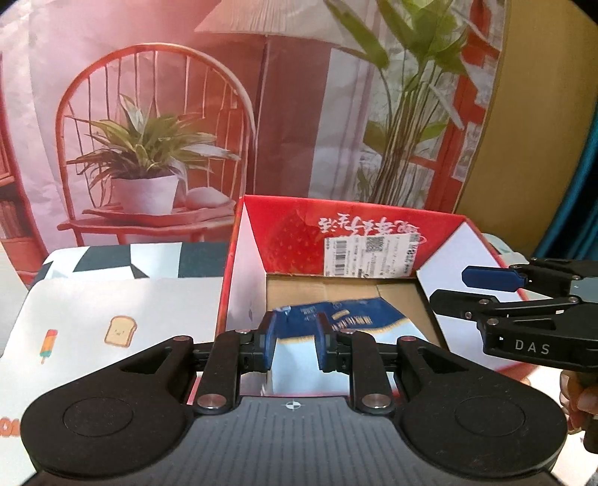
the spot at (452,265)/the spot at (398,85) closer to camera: The spot at (452,265)
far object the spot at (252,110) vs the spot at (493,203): The spot at (493,203)
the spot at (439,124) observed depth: 49 cm
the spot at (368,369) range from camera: 7 cm
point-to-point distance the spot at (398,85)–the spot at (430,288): 37 cm
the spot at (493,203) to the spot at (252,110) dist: 61 cm
